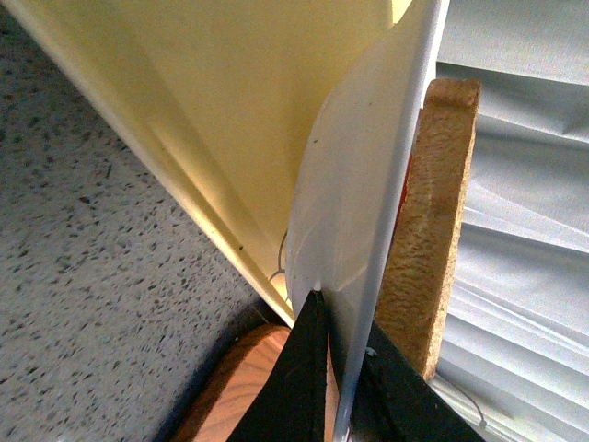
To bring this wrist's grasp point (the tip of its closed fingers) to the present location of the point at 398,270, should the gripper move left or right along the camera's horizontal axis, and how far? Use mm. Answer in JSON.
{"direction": "right", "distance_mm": 27}

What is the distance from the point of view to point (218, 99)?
0.423ft

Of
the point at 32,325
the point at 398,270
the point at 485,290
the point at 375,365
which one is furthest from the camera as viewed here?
the point at 485,290

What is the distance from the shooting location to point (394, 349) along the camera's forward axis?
0.247ft

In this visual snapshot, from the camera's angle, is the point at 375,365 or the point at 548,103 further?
the point at 548,103

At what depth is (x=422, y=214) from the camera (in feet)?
0.426

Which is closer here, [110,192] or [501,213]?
[110,192]

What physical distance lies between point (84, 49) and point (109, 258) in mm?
61

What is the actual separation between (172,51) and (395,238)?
93mm

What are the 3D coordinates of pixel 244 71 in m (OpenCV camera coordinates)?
(-0.019, -0.058, 0.136)

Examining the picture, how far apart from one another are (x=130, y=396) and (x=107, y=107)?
4.27 inches

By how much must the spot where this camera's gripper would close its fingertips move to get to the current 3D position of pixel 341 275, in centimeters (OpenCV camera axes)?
(0.2, -1.0, -2.1)

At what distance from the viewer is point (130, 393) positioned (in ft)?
0.462

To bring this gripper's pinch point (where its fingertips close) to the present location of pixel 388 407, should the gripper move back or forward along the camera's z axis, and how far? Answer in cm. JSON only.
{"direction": "back", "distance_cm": 4.0}

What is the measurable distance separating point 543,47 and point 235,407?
1.024 feet

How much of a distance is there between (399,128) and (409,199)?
73 millimetres

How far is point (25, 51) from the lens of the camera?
0.081 metres

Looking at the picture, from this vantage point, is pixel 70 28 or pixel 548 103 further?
pixel 548 103

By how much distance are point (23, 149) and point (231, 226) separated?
80 millimetres

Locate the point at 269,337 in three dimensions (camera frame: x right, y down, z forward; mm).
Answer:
(-13, 59, 195)

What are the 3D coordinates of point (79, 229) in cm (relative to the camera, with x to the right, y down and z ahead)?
(-6.2, 0.1, 10.6)

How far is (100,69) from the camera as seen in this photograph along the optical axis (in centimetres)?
9.3

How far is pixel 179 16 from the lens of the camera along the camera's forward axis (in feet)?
0.349

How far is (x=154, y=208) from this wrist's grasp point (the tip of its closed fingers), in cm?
6.6

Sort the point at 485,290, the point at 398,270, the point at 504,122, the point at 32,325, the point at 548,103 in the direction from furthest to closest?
the point at 485,290
the point at 504,122
the point at 548,103
the point at 398,270
the point at 32,325

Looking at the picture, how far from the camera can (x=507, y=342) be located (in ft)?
2.066

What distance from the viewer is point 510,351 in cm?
64.7
